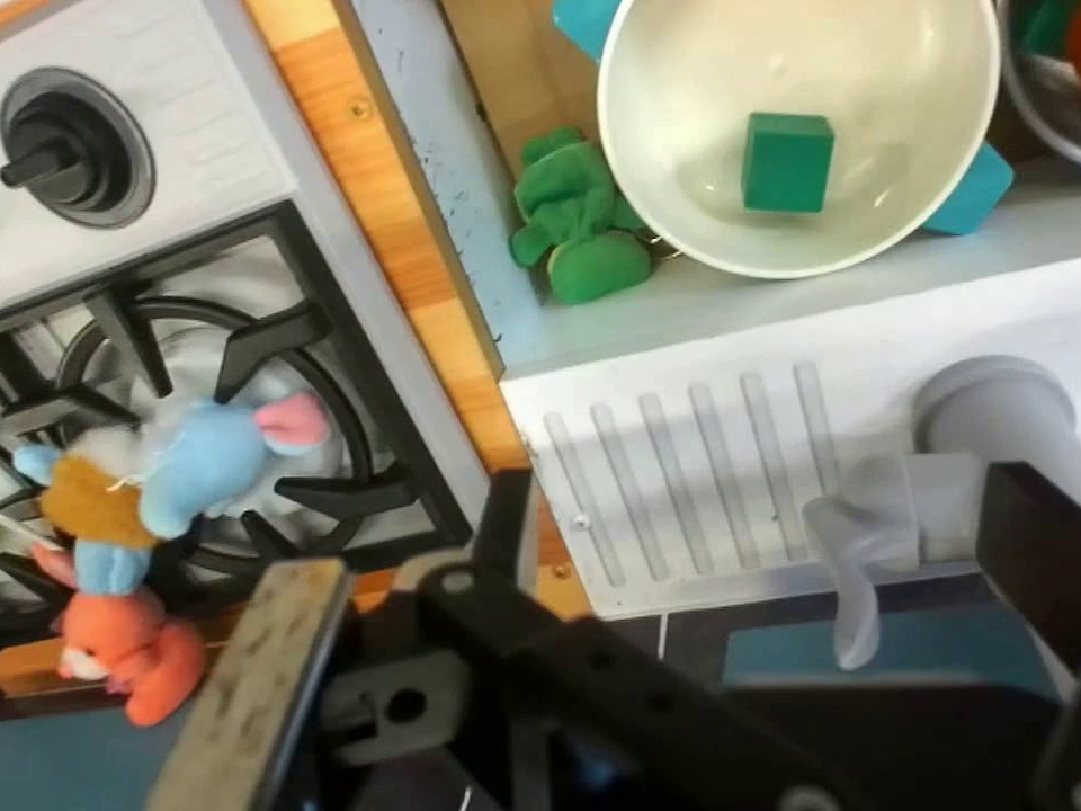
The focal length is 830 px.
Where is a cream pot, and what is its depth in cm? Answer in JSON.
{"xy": [684, 79], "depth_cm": 31.0}
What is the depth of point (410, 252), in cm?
27.4
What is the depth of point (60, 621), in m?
0.329
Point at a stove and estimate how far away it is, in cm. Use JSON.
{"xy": [189, 125], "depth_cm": 25.0}
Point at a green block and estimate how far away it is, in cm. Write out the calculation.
Position in the image: (788, 163)
Edges: (785, 211), (790, 114)
Span in pixels = √((790 − 785)² + (211 − 114)²) = 97 px
Physical span ≈ 3.6 cm
Distance = focal length × physical span ÷ span in pixels = 830 × 3.6 ÷ 97 = 30.8 cm
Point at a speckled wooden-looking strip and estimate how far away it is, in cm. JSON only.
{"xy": [250, 688], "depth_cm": 9.1}
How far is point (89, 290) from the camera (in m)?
0.270
